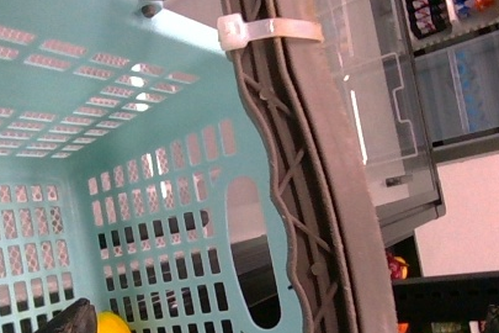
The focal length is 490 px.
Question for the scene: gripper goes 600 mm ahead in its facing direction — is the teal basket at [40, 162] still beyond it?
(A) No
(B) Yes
(A)
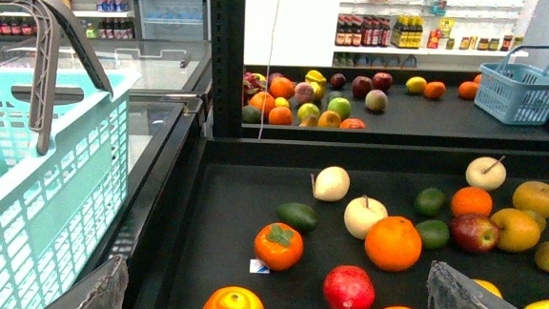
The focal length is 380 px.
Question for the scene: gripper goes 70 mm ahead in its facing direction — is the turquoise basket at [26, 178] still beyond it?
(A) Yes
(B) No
(A)
